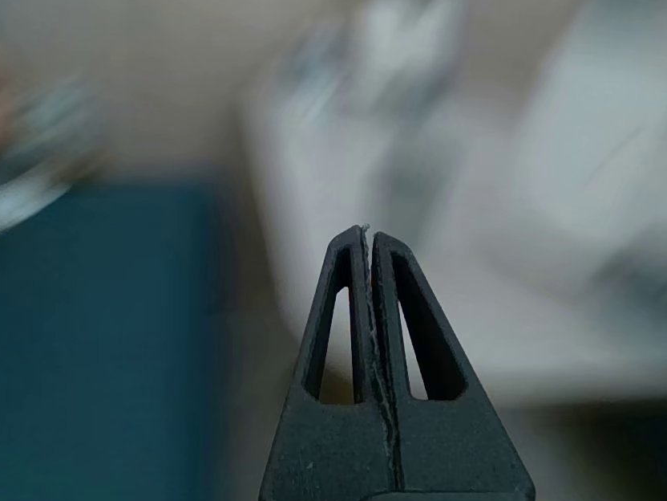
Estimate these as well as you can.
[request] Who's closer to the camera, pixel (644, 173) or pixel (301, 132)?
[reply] pixel (644, 173)
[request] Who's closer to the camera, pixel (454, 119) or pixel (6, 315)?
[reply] pixel (6, 315)
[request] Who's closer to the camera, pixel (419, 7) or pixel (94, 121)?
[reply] pixel (419, 7)
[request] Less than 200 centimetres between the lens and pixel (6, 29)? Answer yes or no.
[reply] yes
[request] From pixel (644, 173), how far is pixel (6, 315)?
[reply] 90.4 centimetres
